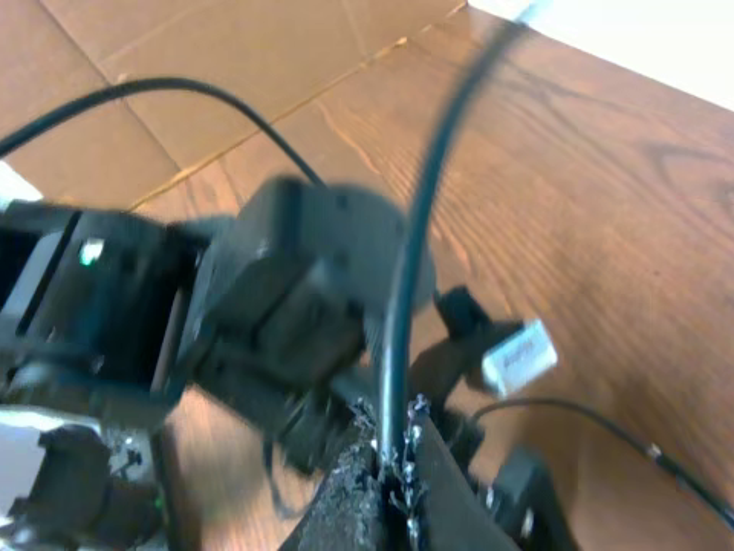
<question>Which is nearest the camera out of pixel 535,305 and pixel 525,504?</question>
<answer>pixel 525,504</answer>
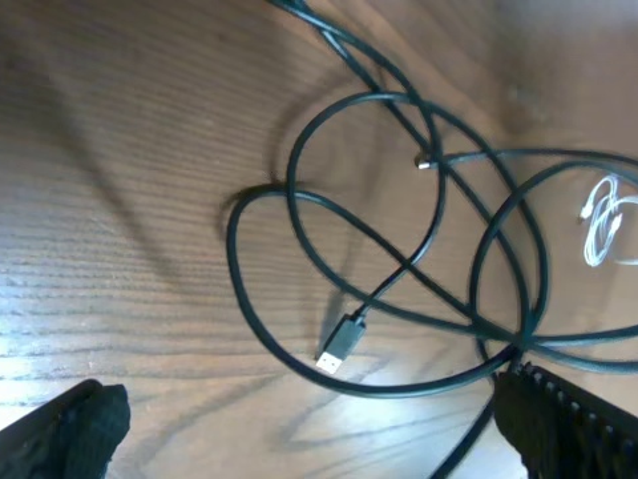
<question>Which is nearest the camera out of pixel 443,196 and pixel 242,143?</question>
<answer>pixel 242,143</answer>
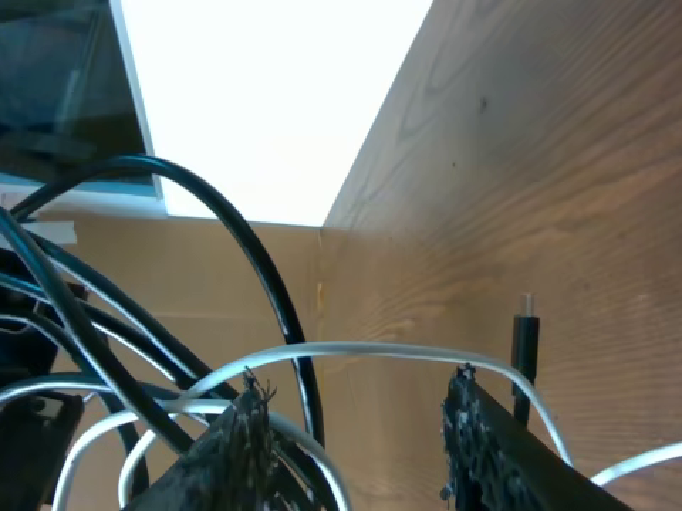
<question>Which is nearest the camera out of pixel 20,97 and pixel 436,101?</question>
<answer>pixel 436,101</answer>
